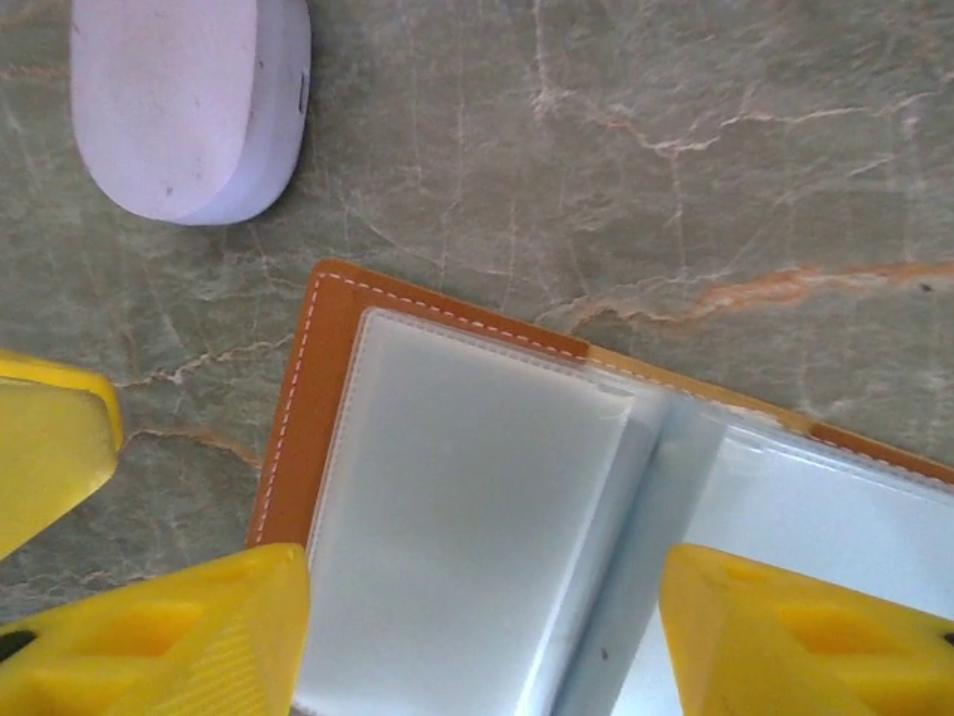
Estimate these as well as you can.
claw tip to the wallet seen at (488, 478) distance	2.7 cm
